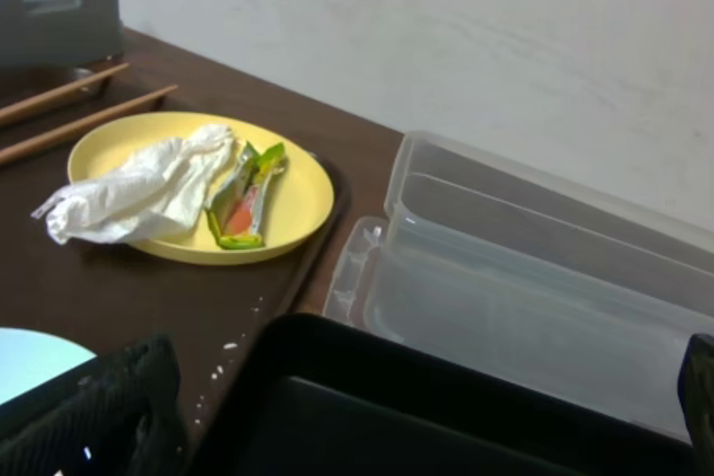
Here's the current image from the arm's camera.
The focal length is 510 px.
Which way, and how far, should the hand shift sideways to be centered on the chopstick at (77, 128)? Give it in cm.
Left by 26.9cm
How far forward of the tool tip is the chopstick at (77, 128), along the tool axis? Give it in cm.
About 30.4cm
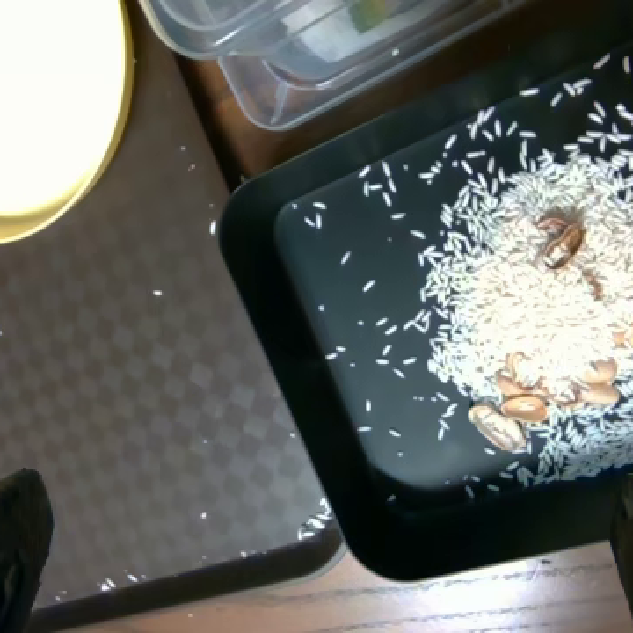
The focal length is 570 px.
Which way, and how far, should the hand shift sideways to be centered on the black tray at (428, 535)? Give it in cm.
Right by 4.9cm
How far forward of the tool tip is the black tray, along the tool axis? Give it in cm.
About 13.3cm
